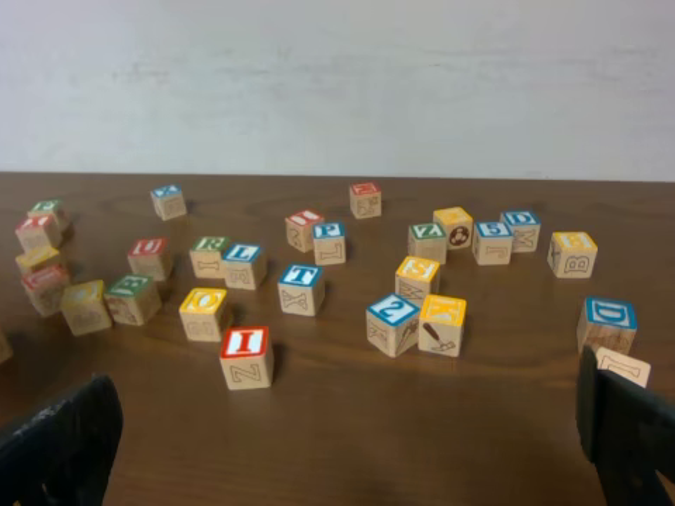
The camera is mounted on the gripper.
the red-lettered block located at column 148, row 253 ahead of fingertips along the gripper's pointing direction: 30.4 cm
jaw tips to the J-marked block located at column 393, row 315 forward along the approach axis: 20.4 cm
the wooden cube located at column 248, row 360 distance along gripper axis: 16.9 cm
